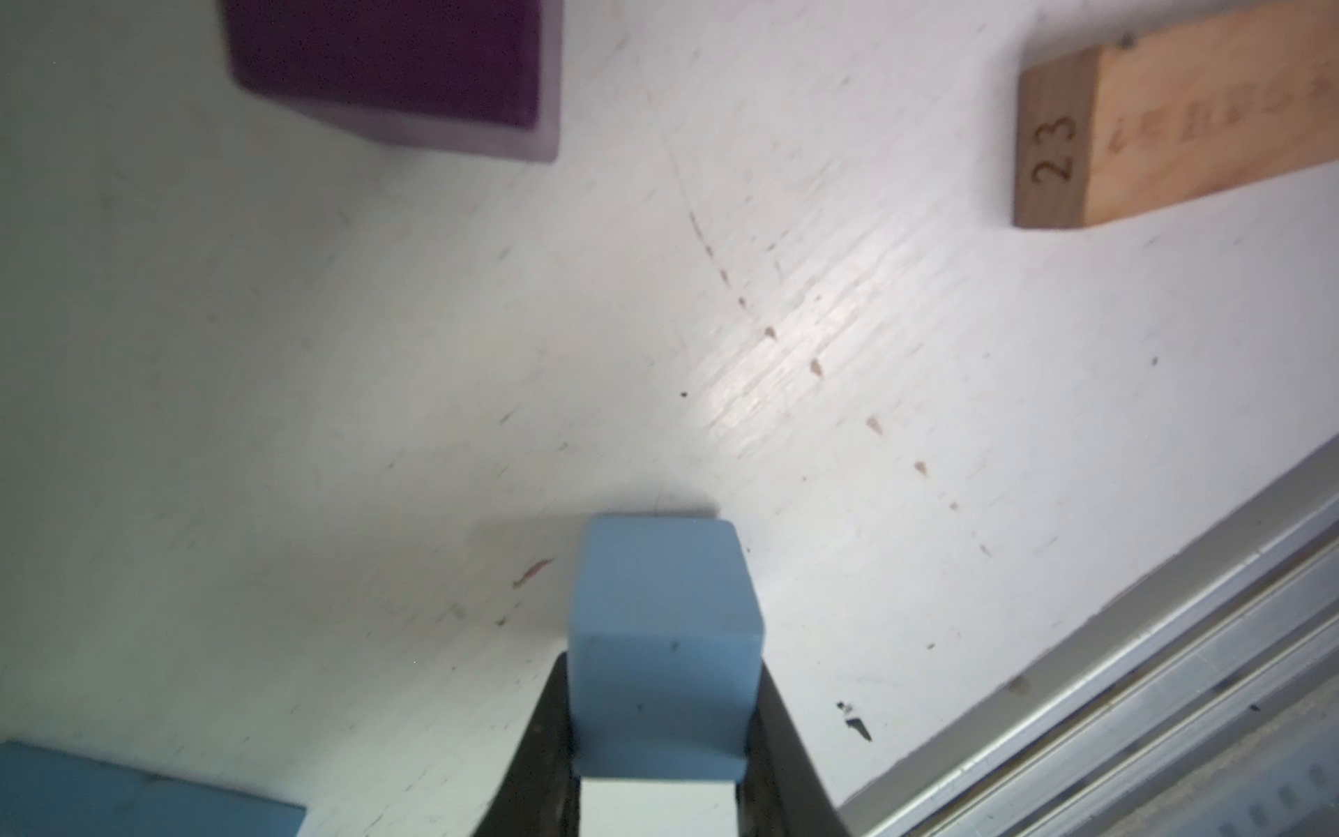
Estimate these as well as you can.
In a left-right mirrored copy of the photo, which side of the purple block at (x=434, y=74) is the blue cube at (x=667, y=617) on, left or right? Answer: Left.
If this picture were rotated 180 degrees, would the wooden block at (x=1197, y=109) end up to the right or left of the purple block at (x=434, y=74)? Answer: Left.
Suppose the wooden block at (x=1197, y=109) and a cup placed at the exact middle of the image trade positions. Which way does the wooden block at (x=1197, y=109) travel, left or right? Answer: Left.
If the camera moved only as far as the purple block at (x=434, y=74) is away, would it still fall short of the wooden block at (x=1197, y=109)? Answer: Yes.
